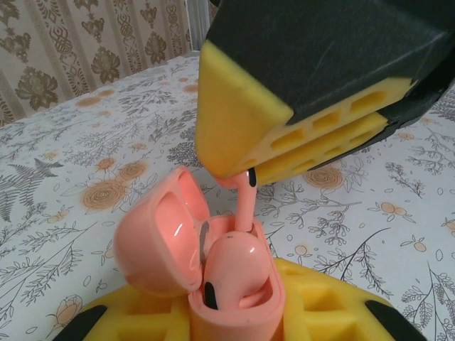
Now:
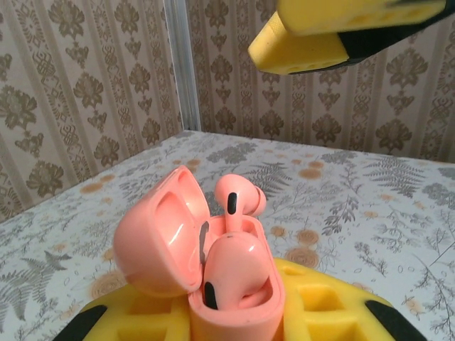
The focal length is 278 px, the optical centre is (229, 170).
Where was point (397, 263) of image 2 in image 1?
[436, 185]
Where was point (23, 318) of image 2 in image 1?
[8, 219]
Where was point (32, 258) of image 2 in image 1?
[21, 164]
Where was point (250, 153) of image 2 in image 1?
hidden
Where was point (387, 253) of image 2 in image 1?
[424, 174]
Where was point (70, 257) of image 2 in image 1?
[61, 165]
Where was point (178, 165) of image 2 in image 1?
[185, 82]
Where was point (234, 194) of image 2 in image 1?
moved
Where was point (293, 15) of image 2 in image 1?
moved
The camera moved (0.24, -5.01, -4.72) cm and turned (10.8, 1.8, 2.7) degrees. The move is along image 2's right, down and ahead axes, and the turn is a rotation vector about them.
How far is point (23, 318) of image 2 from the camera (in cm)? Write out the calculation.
Match in image 1: (8, 219)
Lens distortion: small
With the camera's turn undone = (8, 219) rotated by (-10.8, -1.8, -2.7) degrees = (-16, 290)
Parallax in x = -16 - 23 = -39 px
Pixels from centre = -16 - 229 = -245 px
Depth = (focal length * move right - pixels from centre * move ahead) / parallax = (278 * 0.24 - (-245) * (-4.72)) / (-39) = (66.72 - 1156.4) / (-39) = -1089.68 / (-39) = 27.9 cm
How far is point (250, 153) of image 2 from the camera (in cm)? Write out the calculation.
Match in image 1: hidden, so can't triangulate
Depth ≈ 61.5 cm
